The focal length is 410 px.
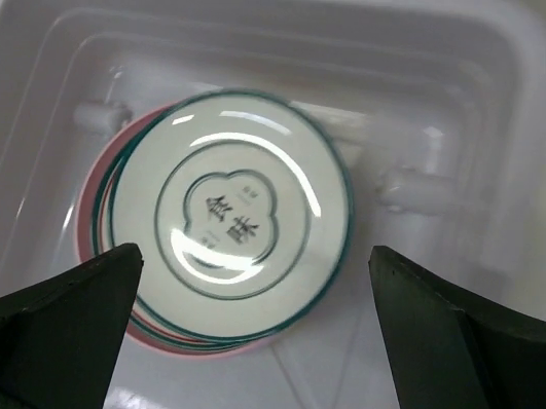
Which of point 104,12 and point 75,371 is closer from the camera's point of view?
point 75,371

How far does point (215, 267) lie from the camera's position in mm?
299

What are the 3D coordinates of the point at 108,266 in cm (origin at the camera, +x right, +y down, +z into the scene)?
(-4.9, 1.9, 12.0)

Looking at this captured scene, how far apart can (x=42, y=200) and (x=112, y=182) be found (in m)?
0.111

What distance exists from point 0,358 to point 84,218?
266 millimetres

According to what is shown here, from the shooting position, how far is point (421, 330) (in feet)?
0.329

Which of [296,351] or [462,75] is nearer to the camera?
[462,75]

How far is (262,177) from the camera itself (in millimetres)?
304

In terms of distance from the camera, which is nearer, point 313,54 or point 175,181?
point 313,54

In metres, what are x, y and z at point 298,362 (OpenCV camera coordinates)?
(0.020, 0.121, 0.310)

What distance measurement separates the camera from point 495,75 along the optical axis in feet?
0.711

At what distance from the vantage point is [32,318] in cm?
8.3

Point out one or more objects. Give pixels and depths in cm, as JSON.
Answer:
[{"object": "white plate", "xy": [241, 211], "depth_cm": 30.6}]

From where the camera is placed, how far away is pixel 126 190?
318mm

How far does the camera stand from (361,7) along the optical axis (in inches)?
9.03

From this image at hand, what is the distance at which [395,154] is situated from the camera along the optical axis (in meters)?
0.315

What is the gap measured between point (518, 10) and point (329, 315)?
228mm

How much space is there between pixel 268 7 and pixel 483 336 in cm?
24.0
